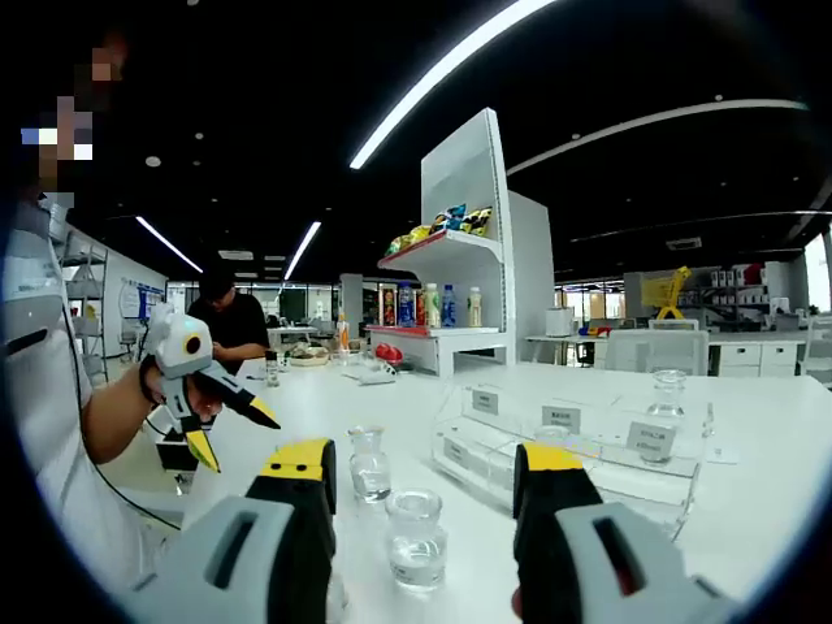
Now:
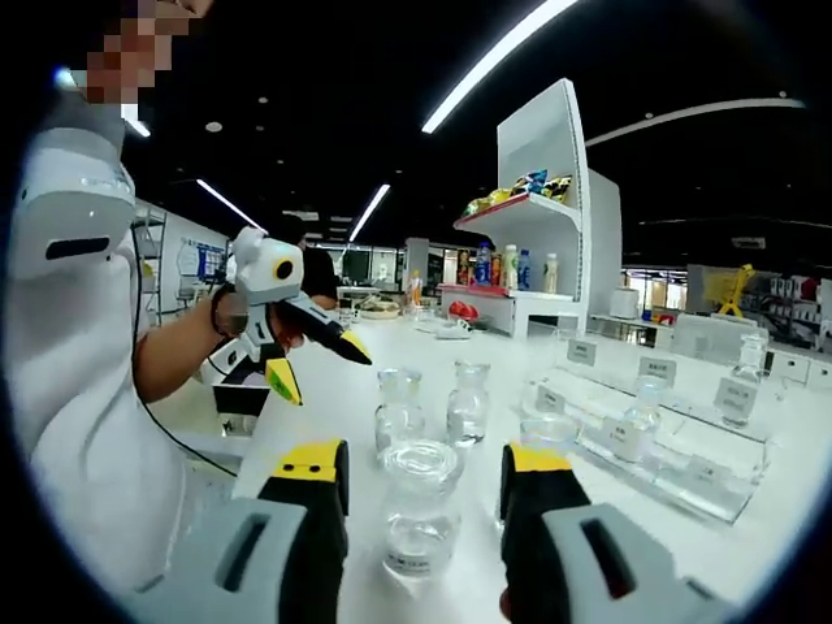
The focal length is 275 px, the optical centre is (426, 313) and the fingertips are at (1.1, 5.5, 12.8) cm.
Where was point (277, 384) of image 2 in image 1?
[198, 454]
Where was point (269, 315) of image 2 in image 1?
[186, 386]
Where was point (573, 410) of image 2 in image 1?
[478, 459]
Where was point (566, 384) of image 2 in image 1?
[472, 433]
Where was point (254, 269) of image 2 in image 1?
[167, 345]
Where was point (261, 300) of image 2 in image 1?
[177, 374]
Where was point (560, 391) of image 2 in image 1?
[464, 444]
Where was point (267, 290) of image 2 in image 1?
[180, 364]
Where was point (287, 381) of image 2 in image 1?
[205, 452]
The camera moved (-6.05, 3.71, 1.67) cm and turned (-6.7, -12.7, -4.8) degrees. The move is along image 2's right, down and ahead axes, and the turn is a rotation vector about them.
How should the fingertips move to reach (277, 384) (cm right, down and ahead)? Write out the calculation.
Same point in image 1: (198, 454)
Lens distortion: too large to triangulate
Depth by eye: about 22.3 cm
Right of the camera: about -13.8 cm
Down from the camera: about 6.6 cm
Offset = (right, down, depth) - fingertips = (-13.8, 6.6, 22.3) - (1.1, 5.5, 12.8) = (-14.9, 1.1, 9.5) cm
Would the fingertips close on that exact spot? no
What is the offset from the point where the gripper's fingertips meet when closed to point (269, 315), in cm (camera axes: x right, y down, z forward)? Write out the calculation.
Same point in image 1: (186, 386)
Lens distortion: too large to triangulate
Depth by eye: about 28.2 cm
Right of the camera: about -18.2 cm
Down from the camera: about 0.2 cm
Offset = (right, down, depth) - fingertips = (-18.2, 0.2, 28.2) - (1.1, 5.5, 12.8) = (-19.3, -5.3, 15.4) cm
Would the fingertips close on that exact spot? no
